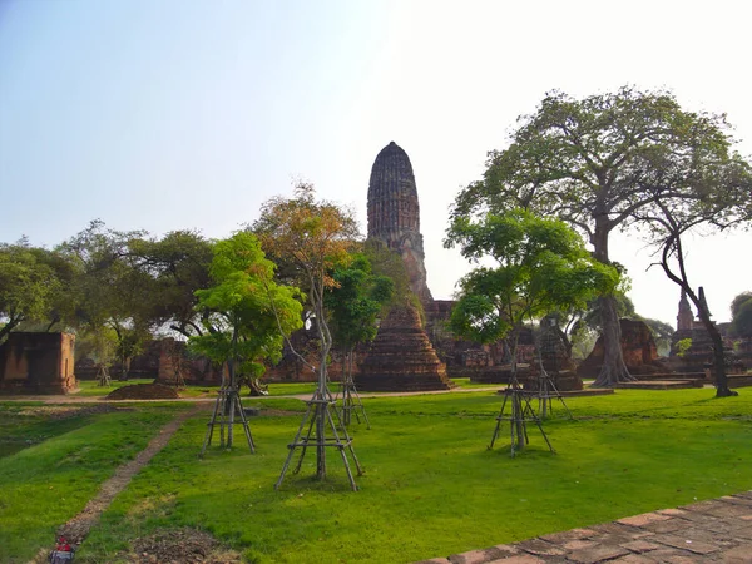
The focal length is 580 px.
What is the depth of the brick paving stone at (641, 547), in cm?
524.2
